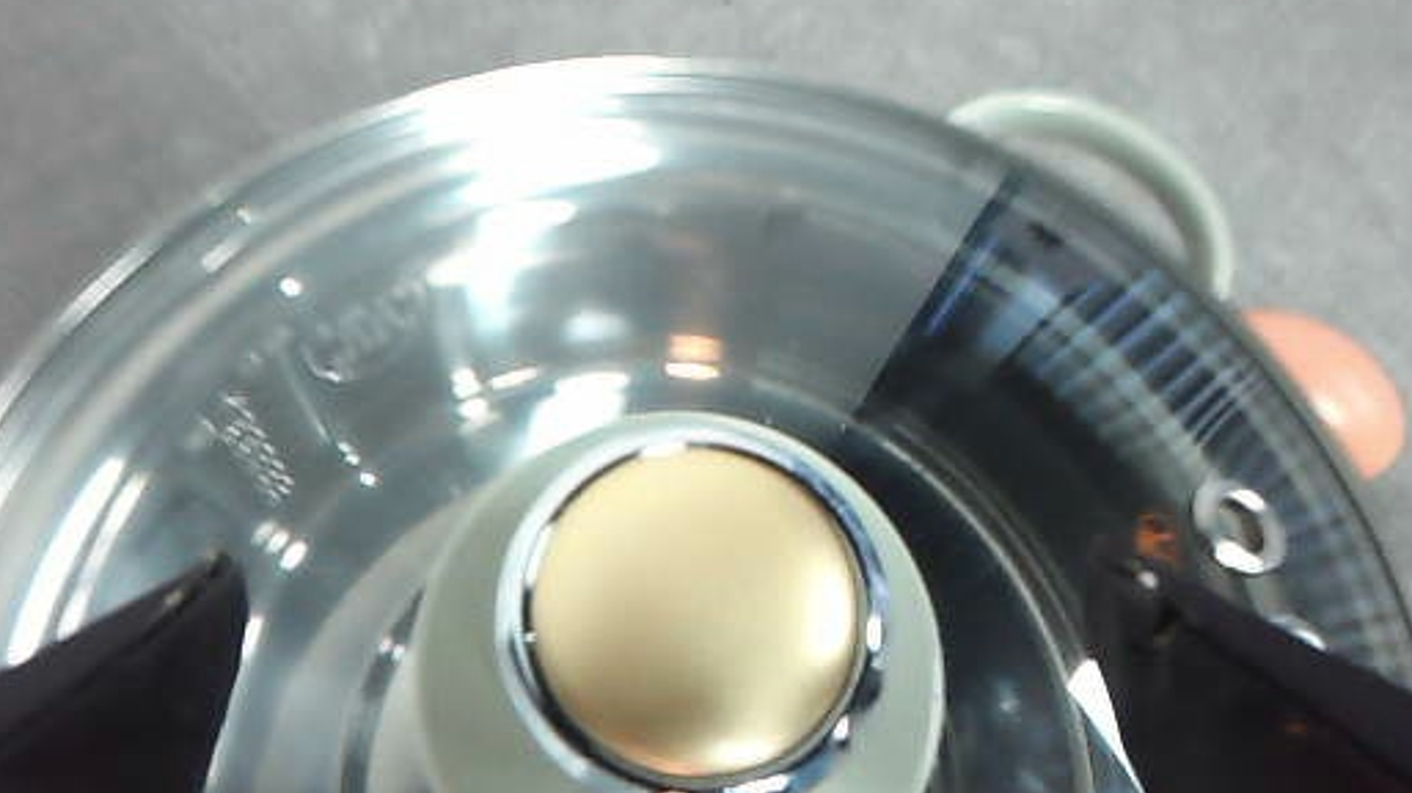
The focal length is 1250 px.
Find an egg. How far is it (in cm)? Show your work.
Location: (1341, 386)
Edges: (1291, 311), (1398, 458)
Apparent size = √((1398 - 1291)² + (458 - 311)²) = 182 px
Real size ≈ 4.8 cm
Depth = focal length · real size / apparent size = 1250 · 4.8 / 182 = 33.0 cm
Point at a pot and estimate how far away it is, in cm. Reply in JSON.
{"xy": [1116, 158], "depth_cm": 26.3}
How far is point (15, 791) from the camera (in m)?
0.09
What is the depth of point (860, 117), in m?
0.24
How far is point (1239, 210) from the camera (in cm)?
40.2
